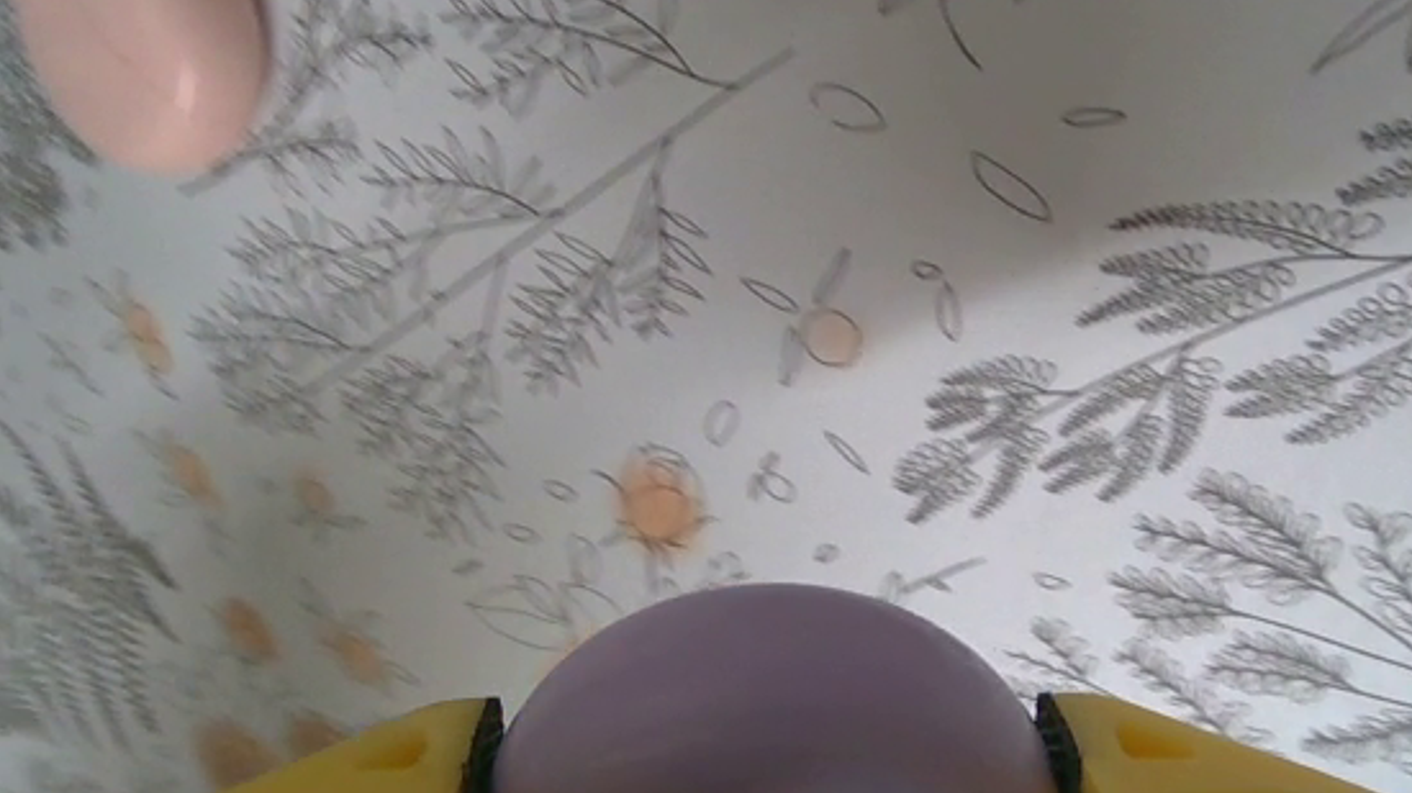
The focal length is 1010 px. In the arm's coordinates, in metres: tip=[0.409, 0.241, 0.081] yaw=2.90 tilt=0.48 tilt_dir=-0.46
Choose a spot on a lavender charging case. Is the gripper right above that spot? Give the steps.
Lavender charging case: pixel (776, 771)
Where the gripper would land: (769, 753)
Error right in the image ≈ 0.007 m
Error up in the image ≈ 0.012 m
Image right, in the arm's axes = (cos(yaw), sin(yaw)) = (cos(2.90), sin(2.90)) = (-0.971, 0.239)
Image up, in the arm's axes = (-sin(yaw), cos(yaw)) = (-0.239, -0.971)
Move = error right × image right + error up × image up = 0.007 × (-0.971, 0.239) + 0.012 × (-0.239, -0.971) = (-0.010, -0.010) m
New position = tip + move = (0.409, 0.241) + (-0.010, -0.010) = (0.399, 0.231) m
Length of the move = √((-0.010)² + (-0.010)²) = 0.014 m
Lined up (within 0.02 m)? 0.014 < 0.02, so yes
